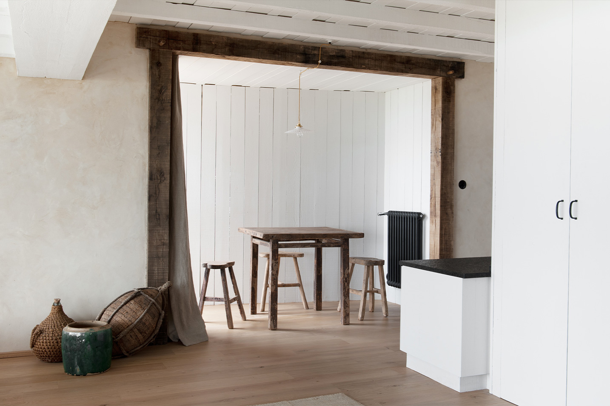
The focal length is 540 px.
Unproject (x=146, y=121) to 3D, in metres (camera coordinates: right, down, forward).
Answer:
(-1.24, -0.64, 4.23)

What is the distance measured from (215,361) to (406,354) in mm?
1381

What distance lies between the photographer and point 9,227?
3895 millimetres

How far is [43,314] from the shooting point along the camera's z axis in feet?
13.0

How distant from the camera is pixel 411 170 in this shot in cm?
602

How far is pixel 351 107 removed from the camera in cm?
645

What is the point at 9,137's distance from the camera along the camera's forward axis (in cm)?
389

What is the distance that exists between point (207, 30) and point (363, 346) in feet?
9.23

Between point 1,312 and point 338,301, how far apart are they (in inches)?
139

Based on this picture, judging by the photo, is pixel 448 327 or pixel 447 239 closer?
pixel 448 327

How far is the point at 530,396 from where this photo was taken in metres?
2.95

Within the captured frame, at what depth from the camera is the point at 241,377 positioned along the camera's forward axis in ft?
11.3

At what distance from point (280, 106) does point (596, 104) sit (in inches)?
159

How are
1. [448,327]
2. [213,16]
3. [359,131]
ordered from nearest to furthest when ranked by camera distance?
[448,327]
[213,16]
[359,131]

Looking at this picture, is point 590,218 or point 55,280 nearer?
point 590,218

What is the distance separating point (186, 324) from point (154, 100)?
70.6 inches

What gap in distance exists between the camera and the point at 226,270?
5.99 m

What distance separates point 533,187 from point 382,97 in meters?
3.81

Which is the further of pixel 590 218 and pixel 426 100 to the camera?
pixel 426 100

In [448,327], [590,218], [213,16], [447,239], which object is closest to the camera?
[590,218]

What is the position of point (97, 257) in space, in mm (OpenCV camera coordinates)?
(-1574, 418, 4102)

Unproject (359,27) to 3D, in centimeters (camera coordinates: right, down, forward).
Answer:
(44, -142, 437)

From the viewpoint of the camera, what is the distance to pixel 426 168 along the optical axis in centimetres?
576
